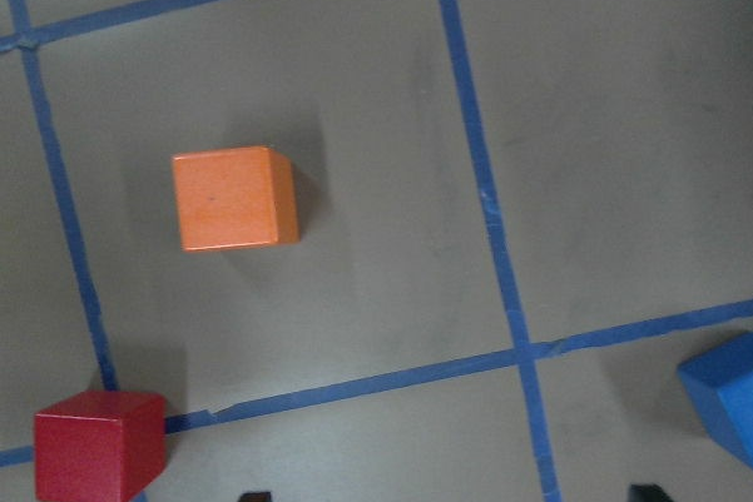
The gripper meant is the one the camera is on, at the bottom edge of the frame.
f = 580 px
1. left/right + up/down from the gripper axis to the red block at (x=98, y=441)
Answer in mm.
left: 172, then down: 36
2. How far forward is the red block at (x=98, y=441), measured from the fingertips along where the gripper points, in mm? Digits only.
140
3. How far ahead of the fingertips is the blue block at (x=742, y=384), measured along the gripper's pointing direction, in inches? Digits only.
5.0
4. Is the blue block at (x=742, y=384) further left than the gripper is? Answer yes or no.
no
